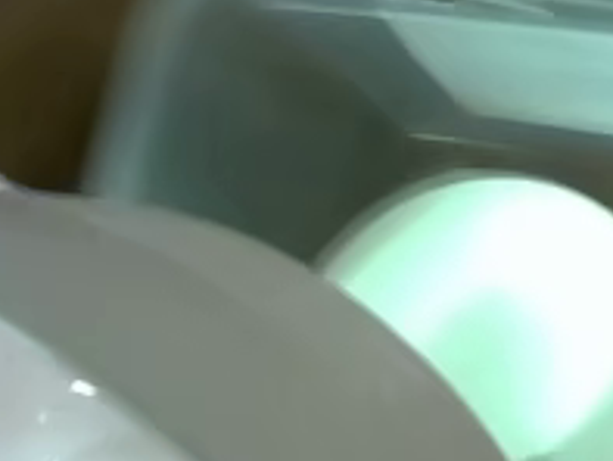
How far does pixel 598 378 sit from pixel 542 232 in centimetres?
4.3

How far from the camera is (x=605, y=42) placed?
8.84 inches

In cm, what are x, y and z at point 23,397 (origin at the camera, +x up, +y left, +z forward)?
(-2.0, 3.3, 13.1)

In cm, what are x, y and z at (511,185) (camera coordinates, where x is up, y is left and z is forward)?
(1.3, -5.6, 27.3)

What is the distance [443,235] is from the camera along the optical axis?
0.935ft

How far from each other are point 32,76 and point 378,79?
213mm

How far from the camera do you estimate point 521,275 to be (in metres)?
0.278

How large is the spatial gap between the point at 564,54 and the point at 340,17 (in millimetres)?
58

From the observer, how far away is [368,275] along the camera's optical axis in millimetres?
291

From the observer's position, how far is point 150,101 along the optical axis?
28.5 centimetres

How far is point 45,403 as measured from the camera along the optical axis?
13.2 cm

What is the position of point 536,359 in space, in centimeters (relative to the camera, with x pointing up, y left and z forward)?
(-3.6, -6.4, 27.6)

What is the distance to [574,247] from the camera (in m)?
0.267

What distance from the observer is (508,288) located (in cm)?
28.0

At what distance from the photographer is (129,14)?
0.443 m
